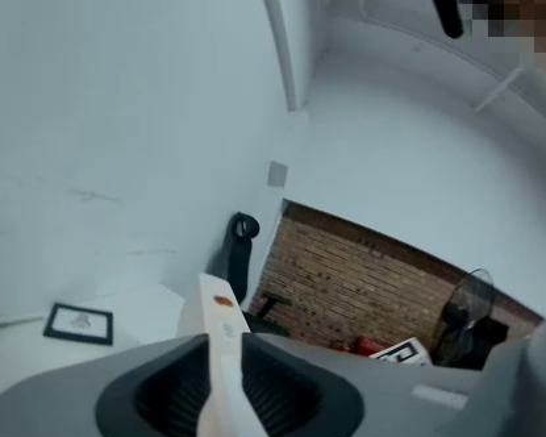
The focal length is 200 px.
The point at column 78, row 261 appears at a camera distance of 323 millimetres.
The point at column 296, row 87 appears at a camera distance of 1428 millimetres.
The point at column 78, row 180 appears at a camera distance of 293 millimetres.
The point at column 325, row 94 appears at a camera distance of 1852 millimetres.
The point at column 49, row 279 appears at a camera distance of 250 millimetres.
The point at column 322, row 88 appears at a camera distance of 1864 millimetres.
